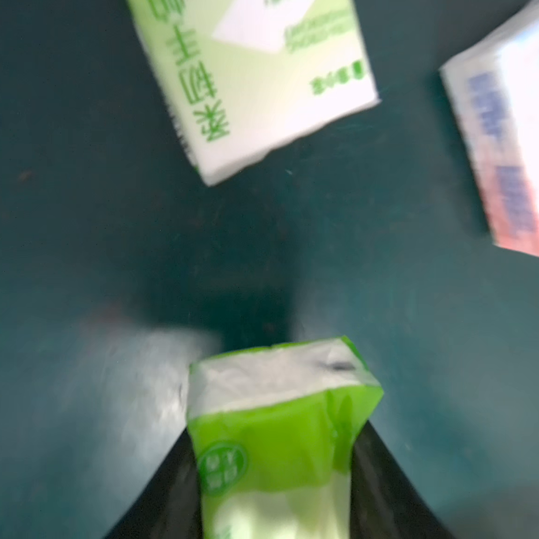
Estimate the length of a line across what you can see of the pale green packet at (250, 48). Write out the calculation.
Physical span ≈ 5.2 cm
Opposite edges: (160, 85), (354, 6)
Span in pixels = sqrt((354 - 160)^2 + (85 - 6)^2) = 209 px
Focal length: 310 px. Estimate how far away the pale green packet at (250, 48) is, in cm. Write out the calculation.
Depth = focal length * physical span / span in pixels = 310 * 5.2 / 209 = 7.7 cm
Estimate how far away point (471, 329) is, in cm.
14.9
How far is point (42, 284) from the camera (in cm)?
9.9
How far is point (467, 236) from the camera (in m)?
0.135
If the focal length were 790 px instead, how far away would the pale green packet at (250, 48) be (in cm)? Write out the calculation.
Depth = focal length * physical span / span in pixels = 790 * 5.2 / 209 = 19.7 cm
